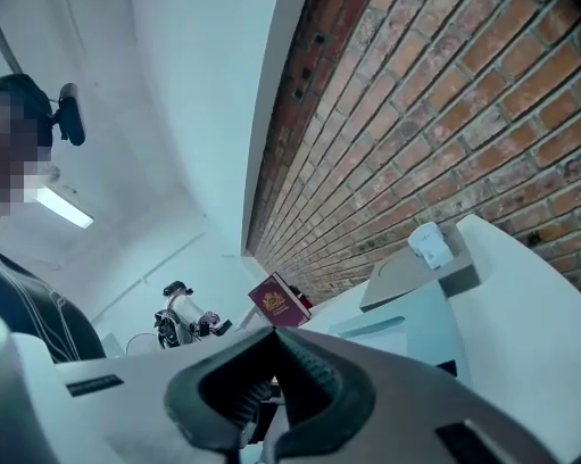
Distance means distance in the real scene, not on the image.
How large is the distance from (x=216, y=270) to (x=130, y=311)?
152.2 cm

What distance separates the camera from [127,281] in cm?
191.3

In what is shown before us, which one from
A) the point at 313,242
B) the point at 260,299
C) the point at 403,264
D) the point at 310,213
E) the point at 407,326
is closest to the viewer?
the point at 407,326

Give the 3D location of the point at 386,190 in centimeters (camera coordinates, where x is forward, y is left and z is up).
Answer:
(49.6, -29.8, 12.9)

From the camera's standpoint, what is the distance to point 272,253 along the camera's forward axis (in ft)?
5.525

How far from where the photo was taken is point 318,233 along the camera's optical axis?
2.973ft

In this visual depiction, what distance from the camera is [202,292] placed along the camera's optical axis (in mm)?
2172

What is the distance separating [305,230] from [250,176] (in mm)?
423

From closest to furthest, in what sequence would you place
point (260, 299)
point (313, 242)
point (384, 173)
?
1. point (384, 173)
2. point (260, 299)
3. point (313, 242)

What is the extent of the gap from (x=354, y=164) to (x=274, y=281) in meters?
0.480

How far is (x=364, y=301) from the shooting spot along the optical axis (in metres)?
0.348

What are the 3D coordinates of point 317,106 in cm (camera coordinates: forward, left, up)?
(48.1, -9.2, 40.1)

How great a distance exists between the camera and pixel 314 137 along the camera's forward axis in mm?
570

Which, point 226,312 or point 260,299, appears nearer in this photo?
point 260,299

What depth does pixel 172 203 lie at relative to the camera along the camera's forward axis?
2.469 meters

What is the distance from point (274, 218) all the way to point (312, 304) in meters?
1.040

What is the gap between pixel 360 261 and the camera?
778 mm

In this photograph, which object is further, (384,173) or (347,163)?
(347,163)

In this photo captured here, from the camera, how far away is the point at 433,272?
248mm

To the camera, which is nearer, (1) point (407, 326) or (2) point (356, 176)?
(1) point (407, 326)

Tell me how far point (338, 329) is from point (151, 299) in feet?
9.084

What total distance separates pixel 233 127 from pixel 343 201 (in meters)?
0.550

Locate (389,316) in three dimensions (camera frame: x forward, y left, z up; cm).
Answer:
(23.8, -15.9, -13.3)
